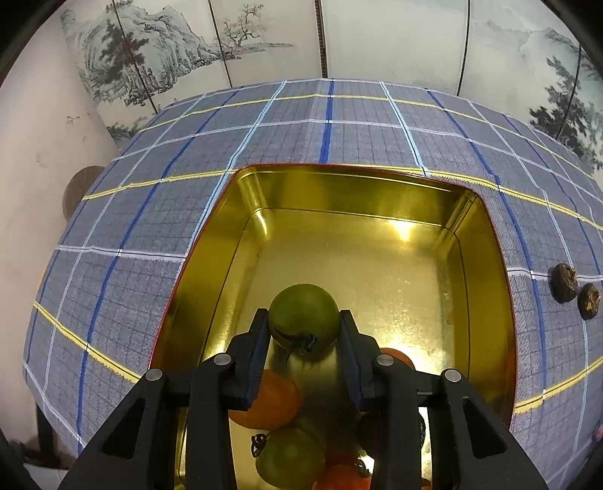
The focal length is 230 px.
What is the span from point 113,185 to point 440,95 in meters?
0.645

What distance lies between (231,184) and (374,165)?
0.479 feet

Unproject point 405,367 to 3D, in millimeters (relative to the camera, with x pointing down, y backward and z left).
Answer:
(38, -67, -35)

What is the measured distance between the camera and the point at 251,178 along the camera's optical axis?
15.7 cm

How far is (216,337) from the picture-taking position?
138 mm

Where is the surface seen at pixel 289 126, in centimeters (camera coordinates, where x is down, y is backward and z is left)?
(-17.0, -27.3, 1.7)

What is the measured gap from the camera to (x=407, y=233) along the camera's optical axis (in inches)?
6.51

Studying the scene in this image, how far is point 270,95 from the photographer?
13.94 inches

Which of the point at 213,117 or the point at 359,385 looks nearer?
the point at 359,385

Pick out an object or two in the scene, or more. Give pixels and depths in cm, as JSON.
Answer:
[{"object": "green tomato", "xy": [303, 315], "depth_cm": 10.1}, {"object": "gold tin box", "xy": [377, 196], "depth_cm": 15.6}]

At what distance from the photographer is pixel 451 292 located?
138 mm

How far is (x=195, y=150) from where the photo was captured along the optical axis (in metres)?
0.274

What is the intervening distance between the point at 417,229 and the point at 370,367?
129 millimetres

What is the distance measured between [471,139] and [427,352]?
0.310 meters

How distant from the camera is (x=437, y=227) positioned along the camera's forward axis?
16.2 centimetres

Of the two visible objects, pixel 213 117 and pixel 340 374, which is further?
pixel 213 117

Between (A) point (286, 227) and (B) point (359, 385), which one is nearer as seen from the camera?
(B) point (359, 385)

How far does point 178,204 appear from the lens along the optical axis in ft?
0.710
